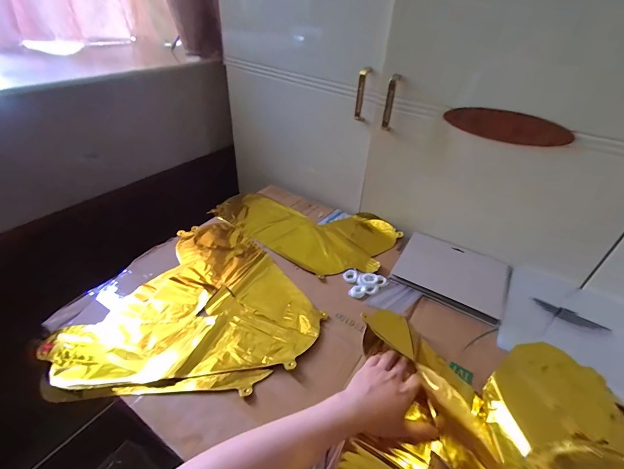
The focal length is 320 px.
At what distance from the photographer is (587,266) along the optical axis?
1.919 ft

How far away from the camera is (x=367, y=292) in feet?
1.917

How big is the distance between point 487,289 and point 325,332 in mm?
326

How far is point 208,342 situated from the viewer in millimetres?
492

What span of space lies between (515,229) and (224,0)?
170.1cm

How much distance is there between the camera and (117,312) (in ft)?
1.726

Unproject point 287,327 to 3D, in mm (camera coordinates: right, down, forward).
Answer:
(-40, 151, 522)

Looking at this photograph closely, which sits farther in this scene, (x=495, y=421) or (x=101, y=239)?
(x=101, y=239)

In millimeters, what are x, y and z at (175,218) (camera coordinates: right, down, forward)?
(-514, -60, 1211)

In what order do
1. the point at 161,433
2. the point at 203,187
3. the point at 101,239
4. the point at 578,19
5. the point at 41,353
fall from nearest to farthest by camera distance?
1. the point at 161,433
2. the point at 41,353
3. the point at 578,19
4. the point at 101,239
5. the point at 203,187

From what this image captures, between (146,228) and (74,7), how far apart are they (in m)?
0.809

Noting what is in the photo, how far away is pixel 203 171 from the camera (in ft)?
3.973

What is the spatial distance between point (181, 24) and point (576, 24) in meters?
0.977

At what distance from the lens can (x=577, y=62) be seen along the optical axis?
591mm

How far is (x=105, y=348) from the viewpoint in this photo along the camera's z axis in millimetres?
486

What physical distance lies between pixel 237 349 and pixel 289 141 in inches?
34.04

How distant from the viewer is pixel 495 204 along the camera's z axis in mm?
650

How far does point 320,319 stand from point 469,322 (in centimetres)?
25.8

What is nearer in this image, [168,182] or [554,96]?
[554,96]

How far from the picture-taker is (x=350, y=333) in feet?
1.690

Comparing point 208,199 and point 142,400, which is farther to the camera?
point 208,199

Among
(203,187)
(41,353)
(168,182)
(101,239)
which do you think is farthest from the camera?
(203,187)

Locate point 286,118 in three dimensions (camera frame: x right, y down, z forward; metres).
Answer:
(-0.091, -0.408, 1.127)
